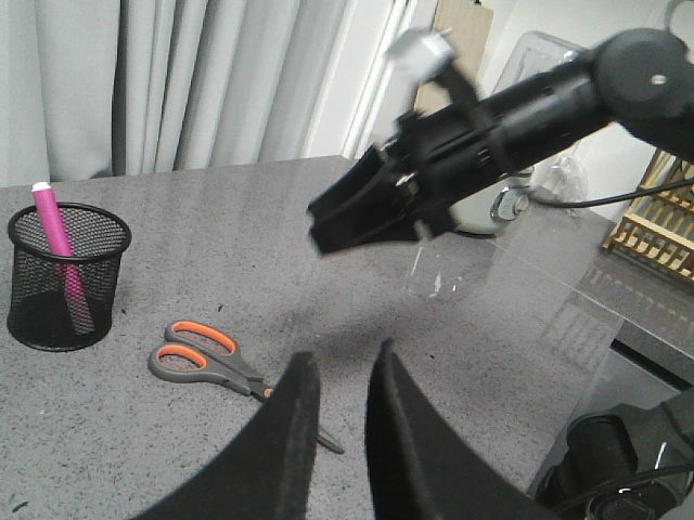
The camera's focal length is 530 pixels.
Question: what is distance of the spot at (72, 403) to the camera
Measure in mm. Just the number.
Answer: 407

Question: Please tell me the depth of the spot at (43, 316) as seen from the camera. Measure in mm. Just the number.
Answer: 429

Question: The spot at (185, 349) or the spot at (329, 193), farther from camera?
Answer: spot at (185, 349)

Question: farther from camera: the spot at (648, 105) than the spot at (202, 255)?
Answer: no

